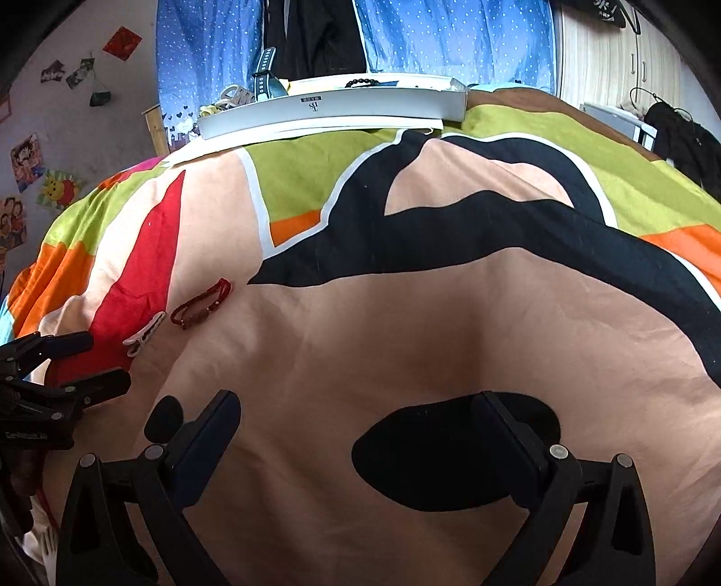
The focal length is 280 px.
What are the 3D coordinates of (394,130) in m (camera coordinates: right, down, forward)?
(0.036, -0.171, 0.216)

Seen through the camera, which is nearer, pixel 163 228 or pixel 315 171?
pixel 315 171

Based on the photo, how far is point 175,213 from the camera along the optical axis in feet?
0.81

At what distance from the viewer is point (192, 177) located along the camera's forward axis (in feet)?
0.83

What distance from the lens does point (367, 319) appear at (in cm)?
16.5

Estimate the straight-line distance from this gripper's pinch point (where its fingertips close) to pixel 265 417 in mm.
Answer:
50

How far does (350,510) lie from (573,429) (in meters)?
0.11

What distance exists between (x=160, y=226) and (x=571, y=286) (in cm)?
37.5

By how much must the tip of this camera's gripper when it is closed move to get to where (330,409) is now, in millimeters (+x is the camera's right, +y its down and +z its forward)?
(-14, 13, 8)

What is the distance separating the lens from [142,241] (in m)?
0.24

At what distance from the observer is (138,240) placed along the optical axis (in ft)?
0.78

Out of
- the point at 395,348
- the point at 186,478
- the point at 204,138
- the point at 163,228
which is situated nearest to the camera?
the point at 186,478

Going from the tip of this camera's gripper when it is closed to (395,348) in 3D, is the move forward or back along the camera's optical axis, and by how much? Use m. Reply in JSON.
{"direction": "forward", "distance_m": 0.024}

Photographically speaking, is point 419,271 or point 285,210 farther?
point 285,210

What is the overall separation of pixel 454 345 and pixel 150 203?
1.179ft

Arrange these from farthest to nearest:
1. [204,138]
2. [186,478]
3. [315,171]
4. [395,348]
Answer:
[204,138] > [315,171] > [395,348] > [186,478]

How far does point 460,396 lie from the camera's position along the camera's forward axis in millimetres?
130

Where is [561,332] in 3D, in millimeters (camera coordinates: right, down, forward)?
(111, 10, 119)

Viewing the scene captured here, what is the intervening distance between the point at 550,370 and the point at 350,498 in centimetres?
11.4

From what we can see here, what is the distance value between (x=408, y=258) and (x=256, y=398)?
123 mm

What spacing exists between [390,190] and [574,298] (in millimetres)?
147

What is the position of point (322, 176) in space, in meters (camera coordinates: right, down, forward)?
(-0.028, -0.113, 0.207)

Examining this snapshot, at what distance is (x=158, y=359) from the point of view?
165 millimetres

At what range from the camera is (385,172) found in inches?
7.64

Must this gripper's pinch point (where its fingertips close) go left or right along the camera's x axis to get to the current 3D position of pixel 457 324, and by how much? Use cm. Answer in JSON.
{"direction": "right", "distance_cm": 5.5}

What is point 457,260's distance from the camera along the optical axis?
16.2 cm
